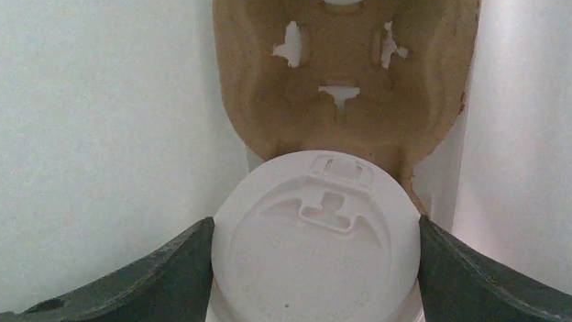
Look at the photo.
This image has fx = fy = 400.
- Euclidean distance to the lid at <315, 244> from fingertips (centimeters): 0.6
